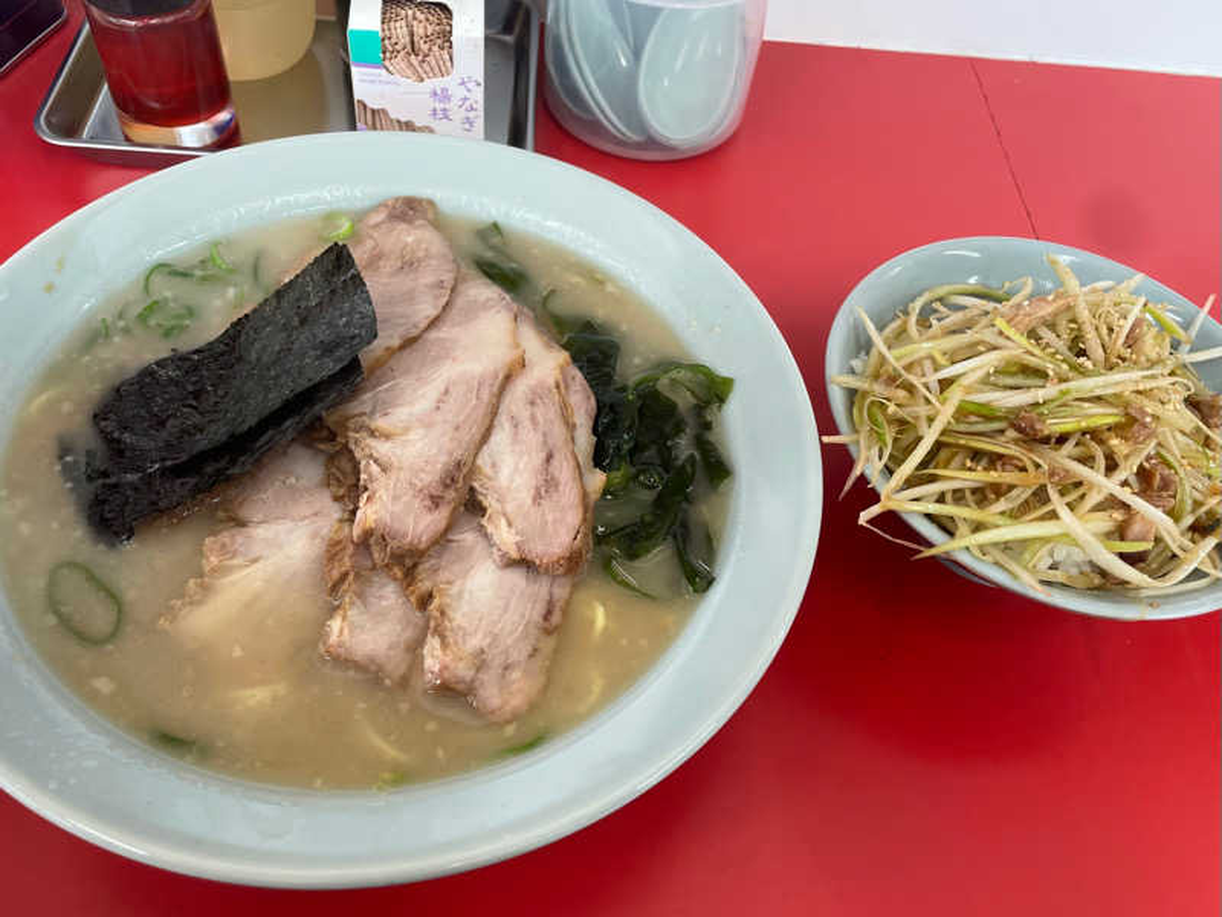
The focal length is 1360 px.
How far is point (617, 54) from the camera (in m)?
0.477
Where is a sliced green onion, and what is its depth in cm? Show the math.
Pixel: (83, 602)
Endpoints: (54, 566), (112, 639)
Span in the image = √((112 − 54)² + (639 − 566)²) = 93 px
Physical span ≈ 2.3 cm
Depth = focal length × physical span ÷ span in the image = 1360 × 2.3 ÷ 93 = 33.6 cm
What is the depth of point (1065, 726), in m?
0.377
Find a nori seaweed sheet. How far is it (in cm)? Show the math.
Pixel: (240, 369)
Endpoints: (106, 454), (365, 289)
Span in the image = √((365 − 106)² + (454 − 289)²) = 307 px
Physical span ≈ 8.0 cm
Depth = focal length × physical span ÷ span in the image = 1360 × 8.0 ÷ 307 = 35.4 cm
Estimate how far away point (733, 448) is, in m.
0.379
